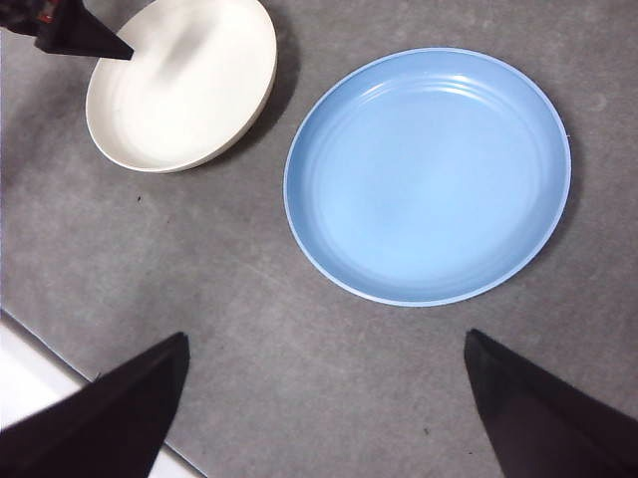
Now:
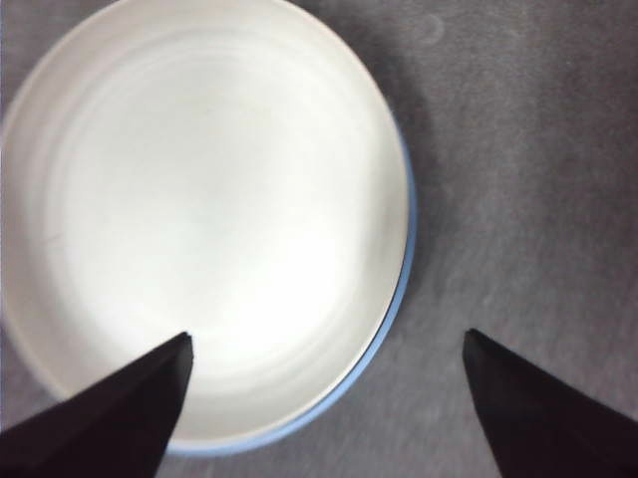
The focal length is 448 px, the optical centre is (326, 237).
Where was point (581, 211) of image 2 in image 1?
out of view
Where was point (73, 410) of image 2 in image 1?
on the gripper
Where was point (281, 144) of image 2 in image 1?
[472, 146]
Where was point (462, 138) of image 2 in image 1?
[601, 174]
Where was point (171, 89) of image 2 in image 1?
[407, 93]
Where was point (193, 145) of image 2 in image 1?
[410, 131]
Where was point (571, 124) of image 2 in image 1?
out of view
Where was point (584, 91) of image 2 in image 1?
out of view
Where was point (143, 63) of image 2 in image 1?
[397, 72]
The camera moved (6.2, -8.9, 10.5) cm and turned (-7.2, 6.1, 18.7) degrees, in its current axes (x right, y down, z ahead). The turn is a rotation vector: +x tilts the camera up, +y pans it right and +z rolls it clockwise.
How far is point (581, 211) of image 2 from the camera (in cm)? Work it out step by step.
In image 1: out of view, so can't triangulate
Depth ~ 19.3 cm
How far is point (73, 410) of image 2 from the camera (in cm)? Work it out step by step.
In image 1: it moves with the camera, so can't triangulate
Depth ~ 8.2 cm
